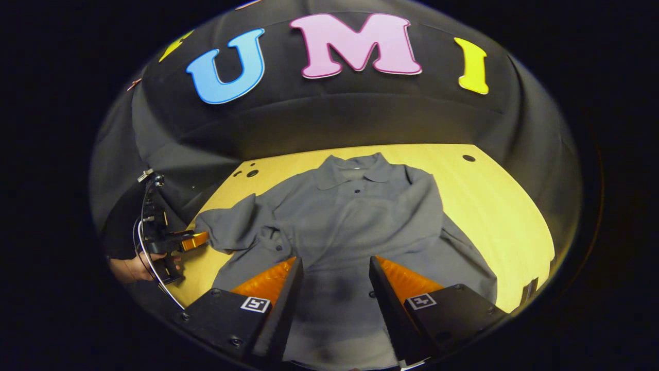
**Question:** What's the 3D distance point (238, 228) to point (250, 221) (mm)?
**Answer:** 43 millimeters

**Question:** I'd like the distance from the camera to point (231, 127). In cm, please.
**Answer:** 51.7 centimeters

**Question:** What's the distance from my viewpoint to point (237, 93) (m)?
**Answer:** 0.385 meters

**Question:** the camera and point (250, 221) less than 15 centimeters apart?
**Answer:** No

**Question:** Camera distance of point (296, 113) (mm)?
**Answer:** 495 millimeters

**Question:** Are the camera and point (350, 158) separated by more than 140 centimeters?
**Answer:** No

